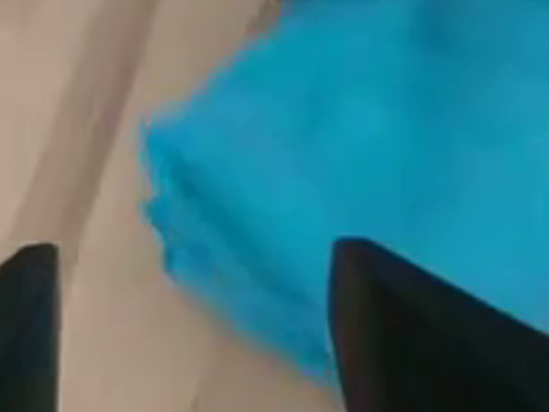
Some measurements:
Looking at this photo, what's the depth of the spot at pixel <362, 329>, in centimetres? Number only.
10.0
Would you say the spot at pixel <194, 228> is behind the spot at pixel <85, 262>, depth-wise, from the camera's view? True or false?
false
For this image, determine the depth of the spot at pixel <421, 326>. (in centimetres) Number only.
8.6
From where the camera stands, is the spot at pixel <511, 26> or the spot at pixel <15, 393> closer?
spot at pixel <15, 393>
Estimate the distance from the camera to the spot at pixel <127, 141>. (in centimetres) Number only.
27.8
